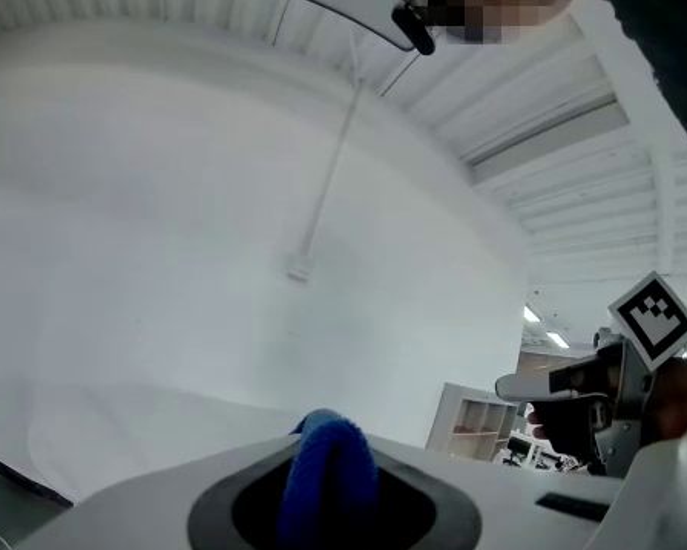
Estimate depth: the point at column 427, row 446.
roughly 110.8 centimetres
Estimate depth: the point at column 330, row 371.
roughly 92.3 centimetres
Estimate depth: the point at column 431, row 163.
roughly 139.9 centimetres
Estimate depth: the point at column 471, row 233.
roughly 148.1 centimetres
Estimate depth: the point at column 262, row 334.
roughly 82.4 centimetres
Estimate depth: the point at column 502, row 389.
roughly 19.2 centimetres
